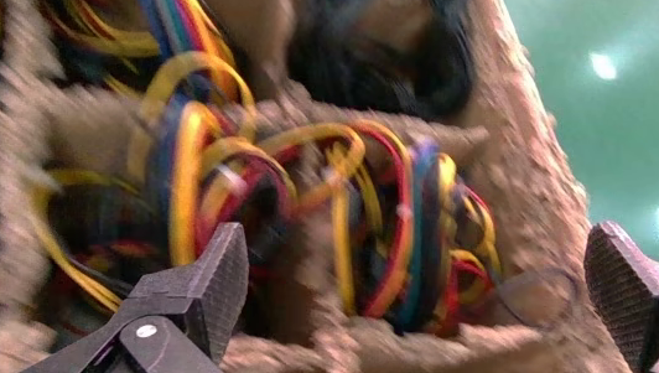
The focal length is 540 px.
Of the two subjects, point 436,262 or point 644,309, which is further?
point 436,262

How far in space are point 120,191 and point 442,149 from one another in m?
0.131

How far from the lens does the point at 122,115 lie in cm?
19.3

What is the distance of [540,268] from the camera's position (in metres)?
0.218

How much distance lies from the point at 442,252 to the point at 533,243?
0.160 feet

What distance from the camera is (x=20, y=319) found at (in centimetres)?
16.5

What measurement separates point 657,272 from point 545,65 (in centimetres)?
196.0

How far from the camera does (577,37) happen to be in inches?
78.98

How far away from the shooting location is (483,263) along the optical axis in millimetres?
225

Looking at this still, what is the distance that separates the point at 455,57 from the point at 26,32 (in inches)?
6.61

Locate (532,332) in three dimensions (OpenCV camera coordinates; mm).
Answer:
(84, 61, 215)

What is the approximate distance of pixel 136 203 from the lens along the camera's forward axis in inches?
8.02

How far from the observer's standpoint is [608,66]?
200.1cm

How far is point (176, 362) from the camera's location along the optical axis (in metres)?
0.090

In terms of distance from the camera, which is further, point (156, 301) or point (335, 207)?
point (335, 207)

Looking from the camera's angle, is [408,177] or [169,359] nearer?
[169,359]

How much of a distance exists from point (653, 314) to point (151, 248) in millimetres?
159

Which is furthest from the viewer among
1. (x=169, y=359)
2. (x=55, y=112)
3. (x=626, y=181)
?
(x=626, y=181)

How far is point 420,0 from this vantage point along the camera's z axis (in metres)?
0.251

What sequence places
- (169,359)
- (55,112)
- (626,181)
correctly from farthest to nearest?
(626,181) > (55,112) > (169,359)

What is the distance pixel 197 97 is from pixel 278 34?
6.1 centimetres

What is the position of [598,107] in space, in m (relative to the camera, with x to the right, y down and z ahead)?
(0.973, -0.287, 1.880)

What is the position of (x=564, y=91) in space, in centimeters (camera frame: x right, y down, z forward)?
(83.1, -33.8, 185.7)
